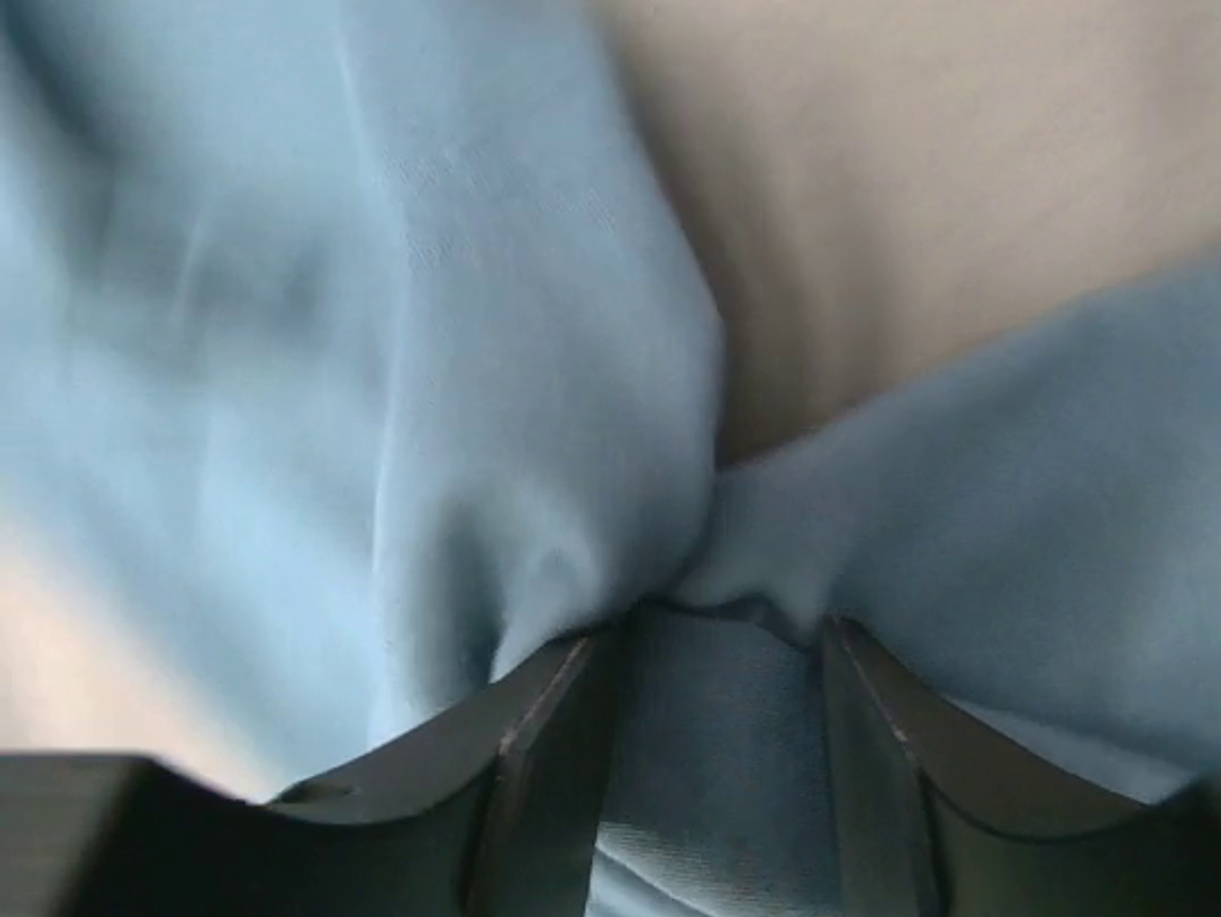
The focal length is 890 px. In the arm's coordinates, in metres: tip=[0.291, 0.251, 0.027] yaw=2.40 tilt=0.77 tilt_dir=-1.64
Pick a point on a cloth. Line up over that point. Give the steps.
Cloth: at (359, 327)
Where the gripper would land: (713, 644)
Error right in the picture ≈ -0.079 m
Error up in the picture ≈ 0.049 m
Picture right, in the arm's axes = (cos(yaw), sin(yaw)) = (cos(2.40), sin(2.40)) = (-0.737, 0.675)
Picture up, in the arm's axes = (-sin(yaw), cos(yaw)) = (-0.675, -0.737)
Move = error right × picture right + error up × picture up = -0.079 × (-0.737, 0.675) + 0.049 × (-0.675, -0.737) = (0.025, -0.089) m
New position = tip + move = (0.291, 0.251) + (0.025, -0.089) = (0.316, 0.162) m
Length of the move = √(0.025² + (-0.089)²) = 0.092 m
Lined up to begin with (within 0.02 m)? 0.092 ≥ 0.02, so no
